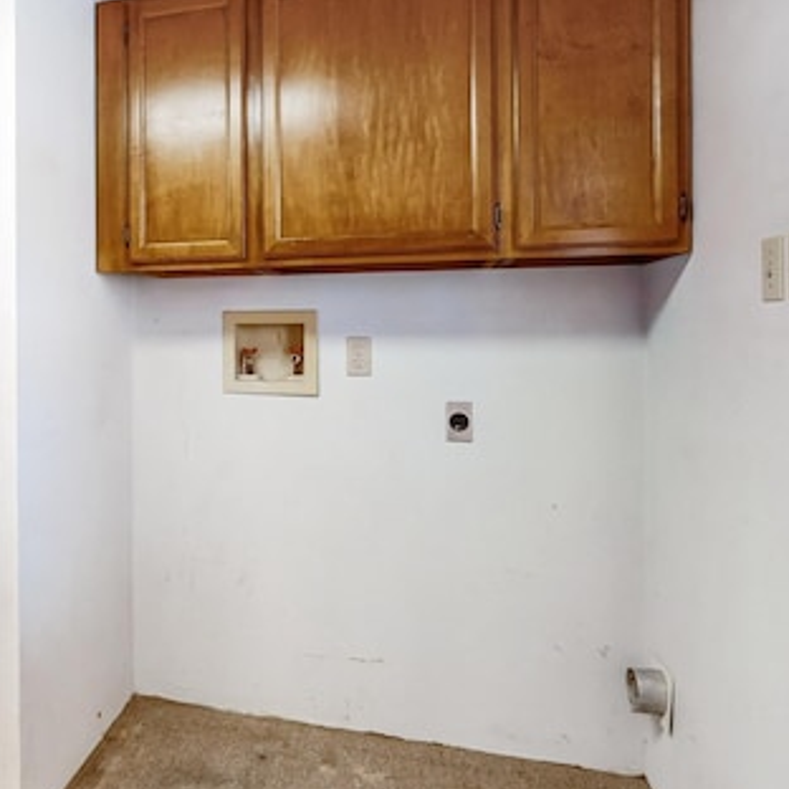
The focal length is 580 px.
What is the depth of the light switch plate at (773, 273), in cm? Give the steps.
Edge pixels: (772, 235), (774, 302)
Physical span ≈ 12.6 cm
Span in the image = √((774 − 772)² + (302 − 235)²) = 67 px
Depth = focal length × physical span ÷ span in the image = 580 × 12.6 ÷ 67 = 109.1 cm
